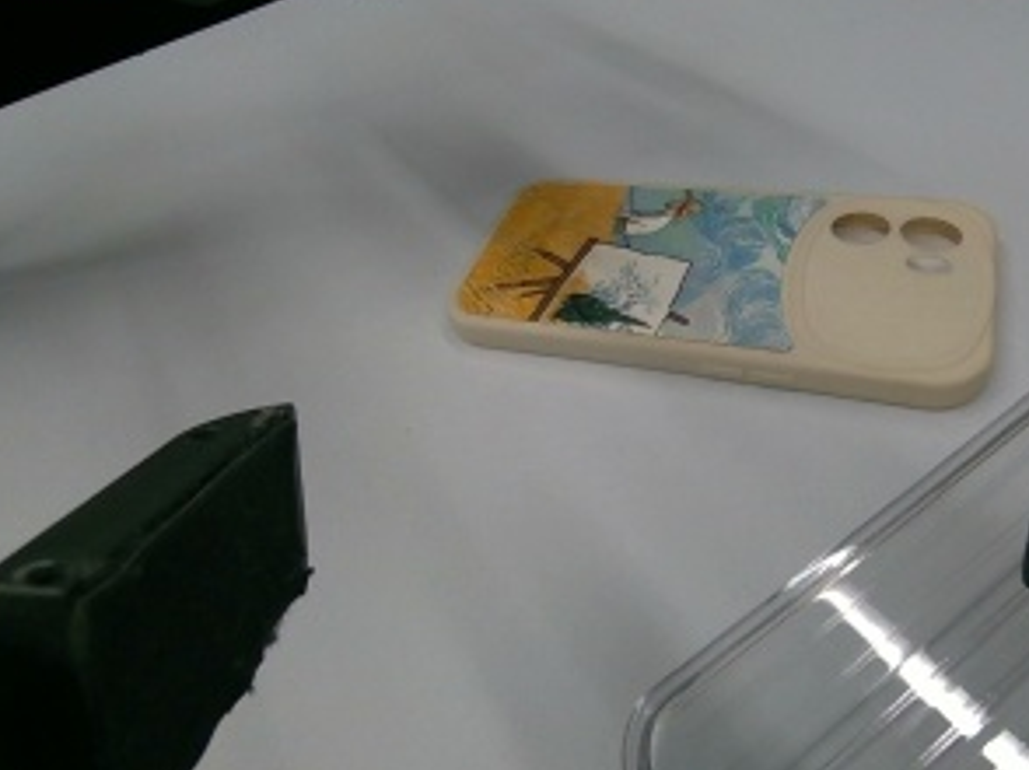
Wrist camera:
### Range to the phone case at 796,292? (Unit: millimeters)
230 mm or so.

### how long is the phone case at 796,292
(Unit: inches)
Approximately 6.4 in.

